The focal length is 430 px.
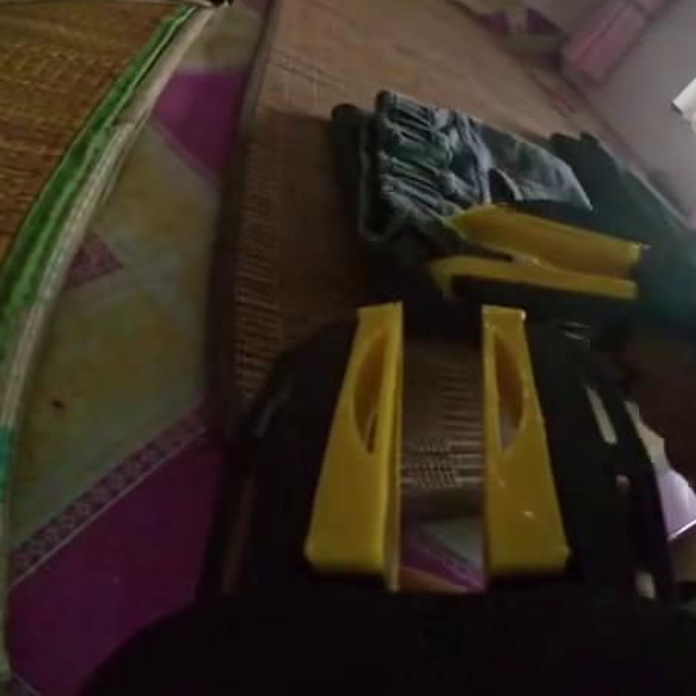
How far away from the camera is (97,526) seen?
17.4 centimetres

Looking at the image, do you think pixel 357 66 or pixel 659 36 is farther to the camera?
pixel 659 36

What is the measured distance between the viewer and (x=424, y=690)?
0.143 ft

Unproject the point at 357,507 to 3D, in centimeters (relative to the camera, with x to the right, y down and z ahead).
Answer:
(0.1, 2.7, 7.3)

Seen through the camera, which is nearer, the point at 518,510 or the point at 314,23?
the point at 518,510

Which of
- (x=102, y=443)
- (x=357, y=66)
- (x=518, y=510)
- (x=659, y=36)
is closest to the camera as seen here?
(x=518, y=510)

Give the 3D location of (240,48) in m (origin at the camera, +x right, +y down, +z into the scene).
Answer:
(-0.146, -0.344, 0.439)

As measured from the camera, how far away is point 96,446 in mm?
192

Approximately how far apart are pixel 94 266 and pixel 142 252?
0.103 ft

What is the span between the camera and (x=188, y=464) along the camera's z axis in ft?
0.68

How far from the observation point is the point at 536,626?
4.7 centimetres

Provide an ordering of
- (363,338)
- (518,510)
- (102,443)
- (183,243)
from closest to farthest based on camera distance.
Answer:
(518,510) < (363,338) < (102,443) < (183,243)

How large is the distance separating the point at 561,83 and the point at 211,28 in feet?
5.50

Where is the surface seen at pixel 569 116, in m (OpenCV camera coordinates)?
(0.679, -0.743, 1.126)

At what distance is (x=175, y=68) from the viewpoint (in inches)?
14.52

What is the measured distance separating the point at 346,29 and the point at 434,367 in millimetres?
635

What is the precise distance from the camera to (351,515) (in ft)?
0.23

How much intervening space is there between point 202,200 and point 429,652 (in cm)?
31.2

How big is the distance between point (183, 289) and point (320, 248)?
0.10m

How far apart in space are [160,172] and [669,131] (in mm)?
1873

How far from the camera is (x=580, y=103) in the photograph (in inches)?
56.77

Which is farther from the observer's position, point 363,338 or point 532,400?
point 363,338

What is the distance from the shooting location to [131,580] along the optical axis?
168 mm
